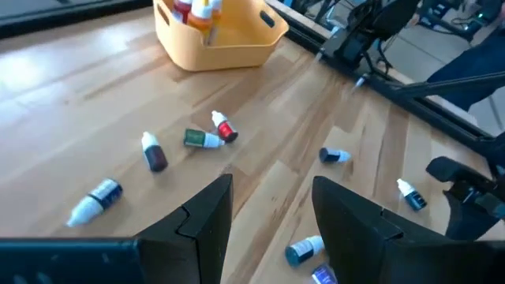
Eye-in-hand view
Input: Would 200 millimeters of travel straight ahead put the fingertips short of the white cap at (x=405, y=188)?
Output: Yes.
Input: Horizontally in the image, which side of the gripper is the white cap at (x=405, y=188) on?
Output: Right.
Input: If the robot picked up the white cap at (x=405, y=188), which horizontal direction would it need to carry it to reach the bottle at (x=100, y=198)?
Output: Left.
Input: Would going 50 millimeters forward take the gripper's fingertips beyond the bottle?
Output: No.
